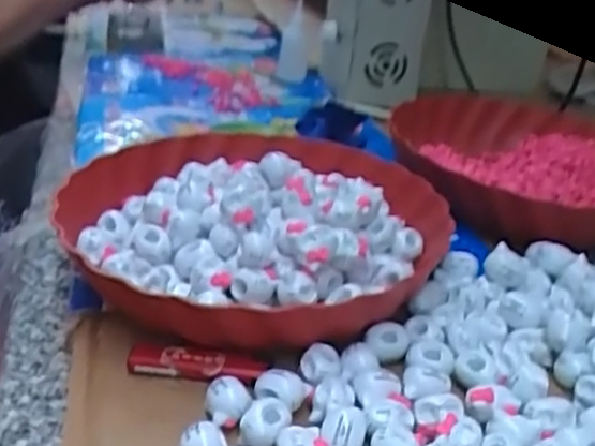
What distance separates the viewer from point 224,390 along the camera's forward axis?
356 mm

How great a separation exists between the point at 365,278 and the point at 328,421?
0.330 ft

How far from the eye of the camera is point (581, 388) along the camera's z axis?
388mm

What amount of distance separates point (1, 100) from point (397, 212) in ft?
2.726

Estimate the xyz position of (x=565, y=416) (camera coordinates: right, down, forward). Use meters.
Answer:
(0.132, 0.096, 0.362)

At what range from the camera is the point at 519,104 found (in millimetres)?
713

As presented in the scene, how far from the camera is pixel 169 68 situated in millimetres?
842

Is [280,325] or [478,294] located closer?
[280,325]

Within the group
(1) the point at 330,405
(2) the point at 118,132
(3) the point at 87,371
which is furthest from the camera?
(2) the point at 118,132

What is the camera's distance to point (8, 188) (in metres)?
0.778

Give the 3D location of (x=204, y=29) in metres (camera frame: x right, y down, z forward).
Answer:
(-0.134, -0.278, 1.067)

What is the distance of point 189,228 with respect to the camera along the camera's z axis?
44.0 centimetres

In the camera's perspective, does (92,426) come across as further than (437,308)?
No

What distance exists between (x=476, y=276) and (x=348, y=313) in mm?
129

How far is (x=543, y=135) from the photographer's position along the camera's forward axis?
0.694 m

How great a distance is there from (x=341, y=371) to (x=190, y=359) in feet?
0.261

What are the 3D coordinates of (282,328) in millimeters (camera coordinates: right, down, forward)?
(-7, 53, 370)

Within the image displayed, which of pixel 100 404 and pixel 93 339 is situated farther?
pixel 93 339

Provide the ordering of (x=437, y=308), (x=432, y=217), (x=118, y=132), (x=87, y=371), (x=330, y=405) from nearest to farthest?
1. (x=330, y=405)
2. (x=87, y=371)
3. (x=437, y=308)
4. (x=432, y=217)
5. (x=118, y=132)

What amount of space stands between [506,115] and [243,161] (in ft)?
0.955

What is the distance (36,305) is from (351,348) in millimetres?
198

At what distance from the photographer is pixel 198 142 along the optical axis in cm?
53.3

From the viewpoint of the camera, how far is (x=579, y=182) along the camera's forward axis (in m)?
0.642
